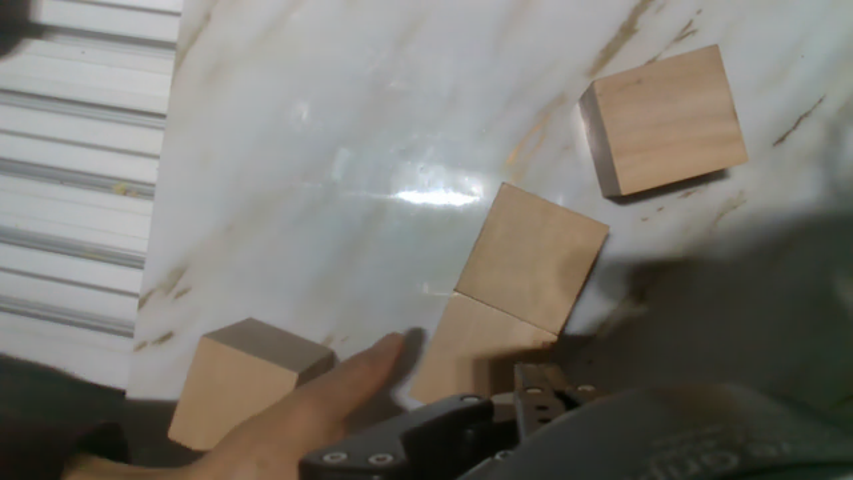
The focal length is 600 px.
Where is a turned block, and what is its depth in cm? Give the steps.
Position in the image: (537, 246)
Opposite edges: (508, 312), (555, 205)
Apparent span = sqrt((555 - 508)^2 + (312 - 205)^2) = 117 px
Actual span: about 5.9 cm
Depth = focal length * actual span / apparent span = 600 * 5.9 / 117 = 30.3 cm
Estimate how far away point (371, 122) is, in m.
0.369
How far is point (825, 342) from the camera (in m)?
0.342
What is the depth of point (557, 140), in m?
0.356
